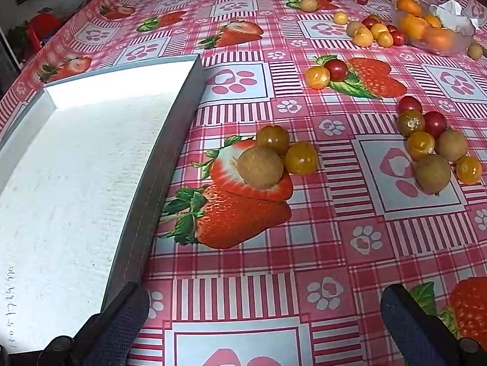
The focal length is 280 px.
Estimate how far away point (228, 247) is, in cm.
15.6
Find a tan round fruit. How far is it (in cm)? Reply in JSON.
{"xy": [259, 165], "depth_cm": 16.3}
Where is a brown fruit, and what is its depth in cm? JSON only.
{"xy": [452, 144], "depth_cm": 16.6}
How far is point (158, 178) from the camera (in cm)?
16.0
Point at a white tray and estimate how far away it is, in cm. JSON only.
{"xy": [38, 234], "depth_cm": 16.1}
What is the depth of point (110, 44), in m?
0.351
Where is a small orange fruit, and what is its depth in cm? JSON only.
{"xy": [412, 26], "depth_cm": 25.6}
